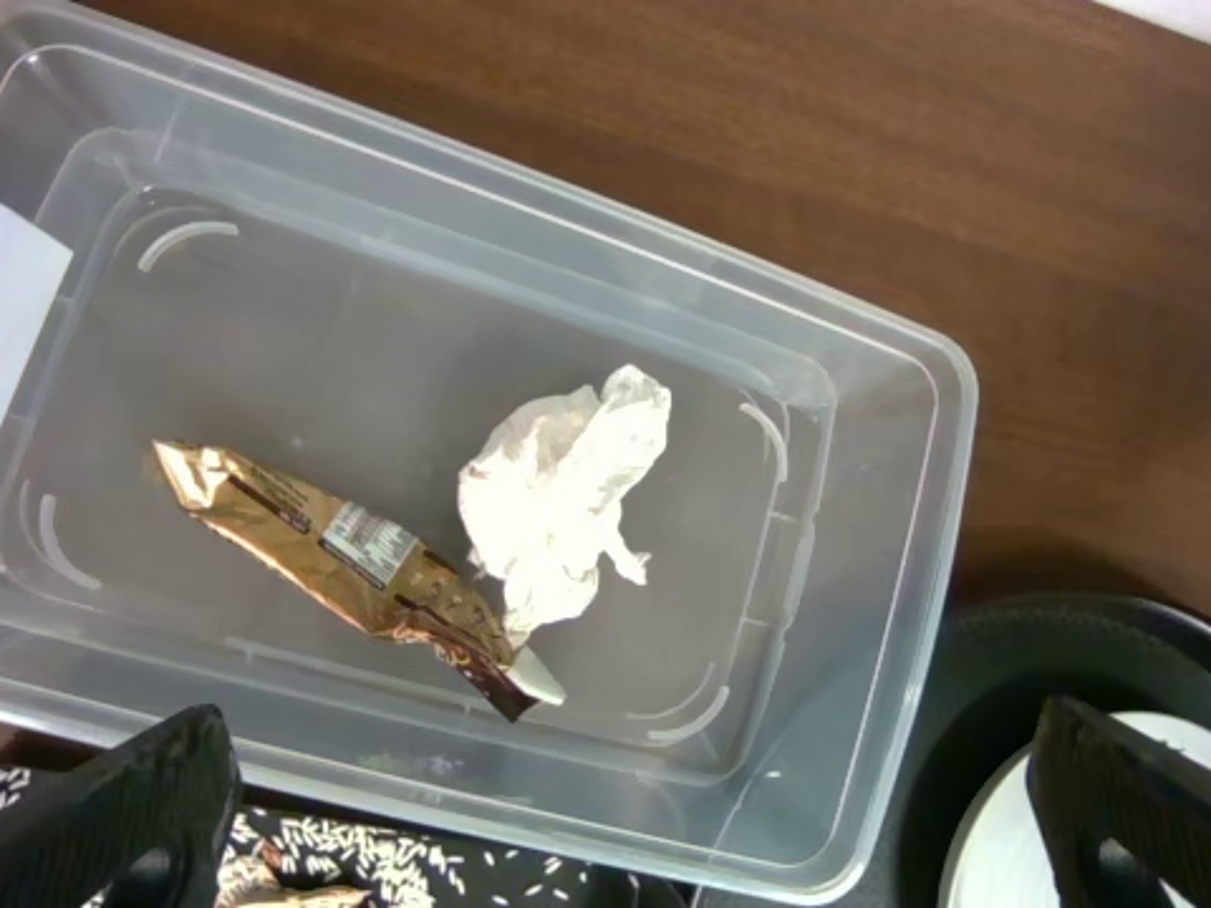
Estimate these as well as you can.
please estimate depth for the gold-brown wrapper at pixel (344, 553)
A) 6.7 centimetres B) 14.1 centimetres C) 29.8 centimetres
C
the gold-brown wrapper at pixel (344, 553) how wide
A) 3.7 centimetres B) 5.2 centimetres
A
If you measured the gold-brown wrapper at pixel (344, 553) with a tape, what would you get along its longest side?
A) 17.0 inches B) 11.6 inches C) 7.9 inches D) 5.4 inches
D
